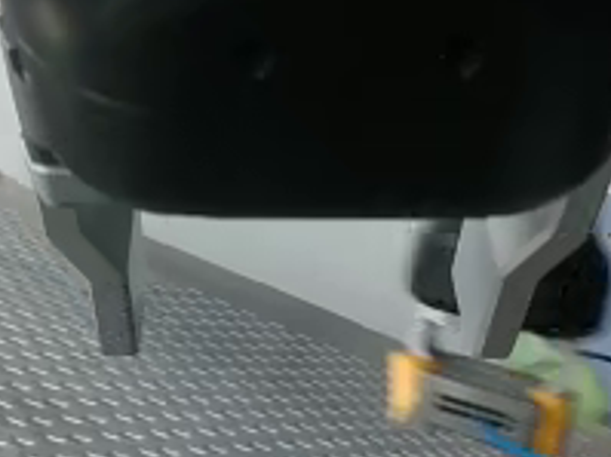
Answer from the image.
(1) Depth of pixel (569, 366) from the viewer? I need it in m. A rough figure will do.
Solution: 0.73 m
(2) Could you estimate how far pixel (32, 409) is from the camera? I need it in m. A rough figure will do.
Solution: 0.43 m
(3) Distance between pixel (569, 366) and pixel (32, 409) please
I need it in m. A rough figure will do.
Solution: 0.45 m
(4) depth of pixel (302, 452)
I need it in m. A rough figure will do.
Solution: 0.49 m
(5) What's the straight distance from pixel (305, 406) over to pixel (237, 363)? I need it in m. A rough figure will do.
Solution: 0.05 m
(6) Please identify which of pixel (422, 387) and pixel (237, 363) is nearest the camera.
Solution: pixel (422, 387)
(7) Quick one: depth of pixel (145, 433)? I need it in m. A rough figure will do.
Solution: 0.45 m
